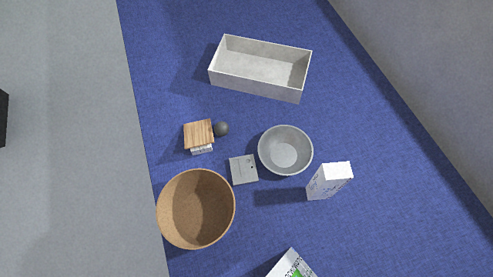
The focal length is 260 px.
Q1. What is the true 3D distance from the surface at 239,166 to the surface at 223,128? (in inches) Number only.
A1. 4.2

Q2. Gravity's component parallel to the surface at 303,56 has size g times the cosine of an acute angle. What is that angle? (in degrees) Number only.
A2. 0

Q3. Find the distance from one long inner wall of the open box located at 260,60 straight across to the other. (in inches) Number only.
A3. 5.4

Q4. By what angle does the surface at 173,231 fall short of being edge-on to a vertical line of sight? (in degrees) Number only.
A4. 14

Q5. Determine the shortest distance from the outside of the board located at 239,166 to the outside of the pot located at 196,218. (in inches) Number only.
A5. 1.1

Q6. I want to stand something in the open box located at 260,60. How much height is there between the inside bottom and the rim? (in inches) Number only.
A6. 2.4

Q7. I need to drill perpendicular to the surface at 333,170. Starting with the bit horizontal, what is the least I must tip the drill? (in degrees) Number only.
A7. 90

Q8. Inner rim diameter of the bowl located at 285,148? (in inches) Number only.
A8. 4.9

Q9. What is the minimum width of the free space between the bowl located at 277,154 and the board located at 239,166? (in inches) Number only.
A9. 0.7

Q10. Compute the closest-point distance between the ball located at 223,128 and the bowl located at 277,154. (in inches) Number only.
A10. 3.5

